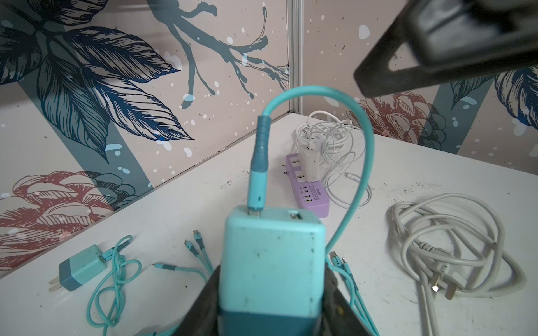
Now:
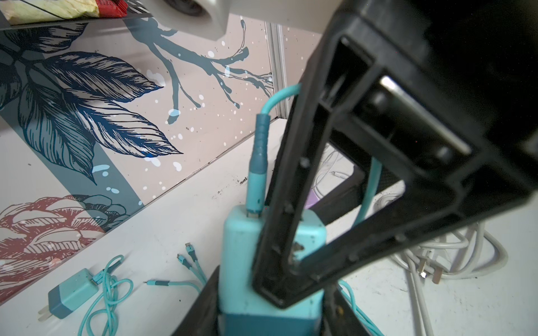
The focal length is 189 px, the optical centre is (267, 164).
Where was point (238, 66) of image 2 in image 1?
[256, 55]
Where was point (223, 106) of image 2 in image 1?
[237, 95]
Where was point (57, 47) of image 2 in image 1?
[78, 20]
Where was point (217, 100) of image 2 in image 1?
[231, 89]
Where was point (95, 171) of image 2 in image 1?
[108, 150]
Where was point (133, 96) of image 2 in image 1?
[149, 77]
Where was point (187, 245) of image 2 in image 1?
[195, 232]
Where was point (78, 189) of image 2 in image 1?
[91, 166]
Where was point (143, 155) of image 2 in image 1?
[155, 138]
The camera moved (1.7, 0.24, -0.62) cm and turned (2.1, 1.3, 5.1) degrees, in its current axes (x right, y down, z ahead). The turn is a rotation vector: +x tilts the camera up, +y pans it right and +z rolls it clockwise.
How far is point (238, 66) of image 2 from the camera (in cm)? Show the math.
Same point in image 1: (256, 55)
Lens distortion: small, but non-square pixels can throw off triangulation
Depth ≈ 59.9 cm
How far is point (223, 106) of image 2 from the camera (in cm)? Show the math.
Same point in image 1: (237, 95)
Lens distortion: small
Corrected for the turn = (237, 95) rotated by (-2.1, -1.3, -5.1) degrees = (227, 106)
Shift in x = 227 - 223 = 4 px, too small to triangulate
Depth ≈ 59.2 cm
